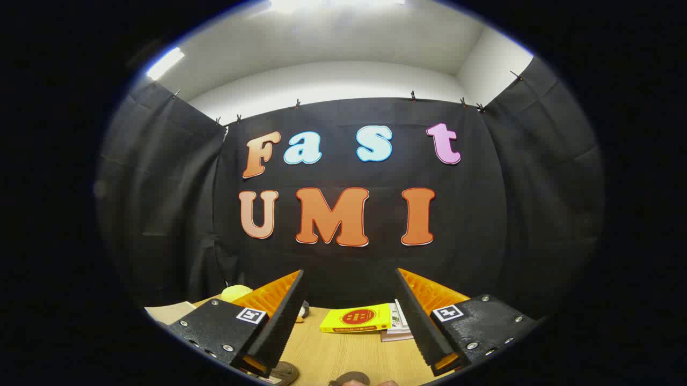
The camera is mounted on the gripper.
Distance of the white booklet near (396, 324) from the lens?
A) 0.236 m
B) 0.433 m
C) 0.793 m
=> B)
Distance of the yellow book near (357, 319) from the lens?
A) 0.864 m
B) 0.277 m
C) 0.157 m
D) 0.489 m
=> D)
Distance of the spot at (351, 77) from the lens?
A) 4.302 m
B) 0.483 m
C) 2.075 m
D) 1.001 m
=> D)
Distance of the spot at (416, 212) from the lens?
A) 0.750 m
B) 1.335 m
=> A)
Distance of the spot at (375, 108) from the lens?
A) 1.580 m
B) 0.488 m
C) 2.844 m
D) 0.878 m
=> D)
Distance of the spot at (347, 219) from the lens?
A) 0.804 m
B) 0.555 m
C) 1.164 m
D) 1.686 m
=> A)
